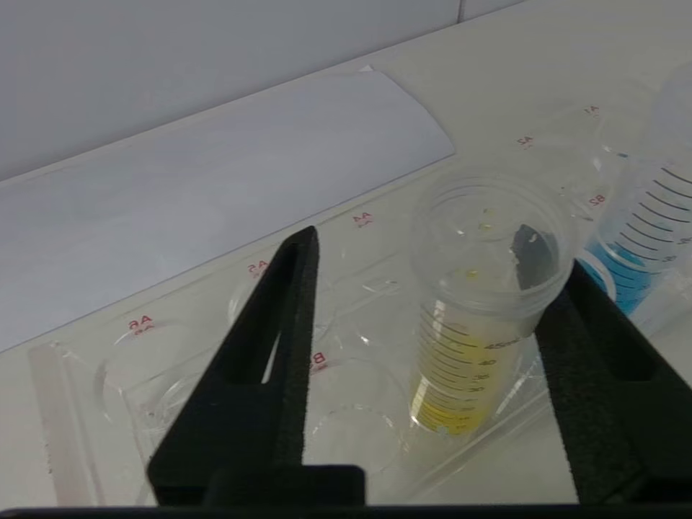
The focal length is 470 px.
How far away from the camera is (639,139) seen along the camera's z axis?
27.8 centimetres

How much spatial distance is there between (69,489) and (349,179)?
0.616 ft

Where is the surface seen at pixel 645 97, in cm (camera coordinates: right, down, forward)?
(20.6, -11.1, 30.1)

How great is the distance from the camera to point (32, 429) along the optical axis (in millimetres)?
194

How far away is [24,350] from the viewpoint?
0.215 metres

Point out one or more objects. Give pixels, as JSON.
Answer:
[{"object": "yellow tube", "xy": [476, 303]}]

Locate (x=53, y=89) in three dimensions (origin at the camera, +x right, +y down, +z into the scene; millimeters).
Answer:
(-156, -92, 260)

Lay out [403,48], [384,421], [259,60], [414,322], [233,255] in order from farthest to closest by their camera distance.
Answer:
[403,48] > [259,60] > [233,255] > [414,322] > [384,421]

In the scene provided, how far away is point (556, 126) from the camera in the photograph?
0.286 meters

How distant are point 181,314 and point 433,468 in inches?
5.11

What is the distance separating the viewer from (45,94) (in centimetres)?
26.0

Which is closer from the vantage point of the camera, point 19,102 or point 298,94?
point 19,102

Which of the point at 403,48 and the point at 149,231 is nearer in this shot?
the point at 149,231

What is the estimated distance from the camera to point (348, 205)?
0.829 feet

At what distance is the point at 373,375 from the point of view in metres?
0.197

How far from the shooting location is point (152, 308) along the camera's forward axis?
0.733 feet

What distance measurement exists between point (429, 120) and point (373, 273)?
0.122 m

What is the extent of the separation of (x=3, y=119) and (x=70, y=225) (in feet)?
0.228
